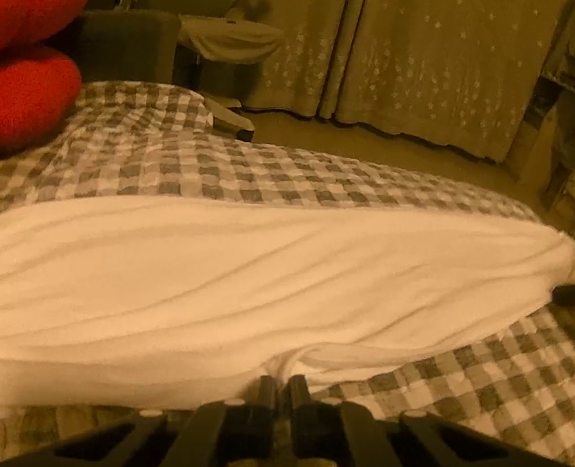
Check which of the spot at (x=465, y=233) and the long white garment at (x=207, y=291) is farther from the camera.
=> the spot at (x=465, y=233)
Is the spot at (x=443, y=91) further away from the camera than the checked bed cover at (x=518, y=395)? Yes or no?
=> yes
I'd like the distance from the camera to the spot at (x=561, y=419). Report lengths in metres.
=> 0.181 m
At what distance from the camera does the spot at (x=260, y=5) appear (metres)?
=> 1.507 m
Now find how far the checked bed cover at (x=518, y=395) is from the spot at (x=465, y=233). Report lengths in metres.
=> 0.163 m
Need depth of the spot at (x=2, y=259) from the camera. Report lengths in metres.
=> 0.185 m
